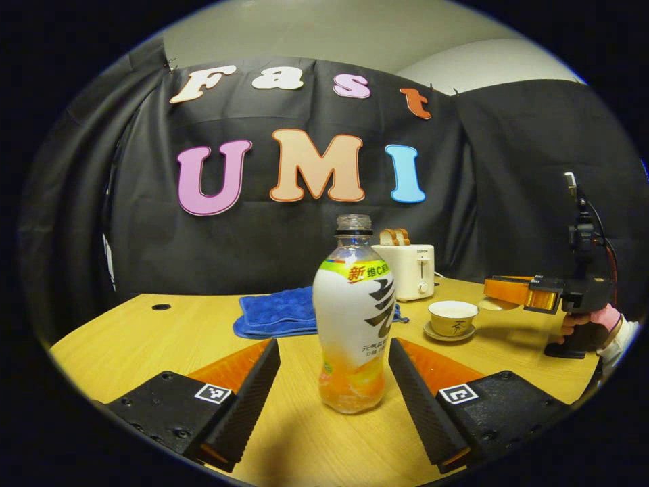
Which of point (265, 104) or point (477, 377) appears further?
point (265, 104)

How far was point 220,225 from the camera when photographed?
684 mm

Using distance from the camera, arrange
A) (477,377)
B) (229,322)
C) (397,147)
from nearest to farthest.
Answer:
1. (477,377)
2. (229,322)
3. (397,147)

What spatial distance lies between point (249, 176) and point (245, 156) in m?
0.097

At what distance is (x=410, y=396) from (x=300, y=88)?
118.8 cm

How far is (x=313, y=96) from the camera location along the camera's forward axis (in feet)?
2.569

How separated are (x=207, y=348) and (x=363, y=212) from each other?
72.4 cm

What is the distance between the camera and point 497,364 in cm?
16.8

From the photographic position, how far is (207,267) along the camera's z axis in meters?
0.668

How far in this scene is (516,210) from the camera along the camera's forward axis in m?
0.671

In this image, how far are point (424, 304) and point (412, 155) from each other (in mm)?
788

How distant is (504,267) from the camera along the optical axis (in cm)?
74.6

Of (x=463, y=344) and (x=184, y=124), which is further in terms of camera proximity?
(x=184, y=124)

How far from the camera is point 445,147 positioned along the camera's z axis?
94.8cm

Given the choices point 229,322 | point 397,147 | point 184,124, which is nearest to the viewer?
point 229,322

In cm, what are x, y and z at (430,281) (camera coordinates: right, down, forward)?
(27.9, 11.1, 51.2)

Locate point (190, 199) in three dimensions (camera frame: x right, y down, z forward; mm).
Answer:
(-473, -176, 648)

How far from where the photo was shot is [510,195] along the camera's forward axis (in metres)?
0.703

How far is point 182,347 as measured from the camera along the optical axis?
25.8 centimetres

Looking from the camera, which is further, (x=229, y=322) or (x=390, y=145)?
(x=390, y=145)

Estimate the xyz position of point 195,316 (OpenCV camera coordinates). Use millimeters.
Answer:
(-294, 183, 401)

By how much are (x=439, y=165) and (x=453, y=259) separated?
0.552 meters

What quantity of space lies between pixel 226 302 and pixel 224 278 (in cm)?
18.6
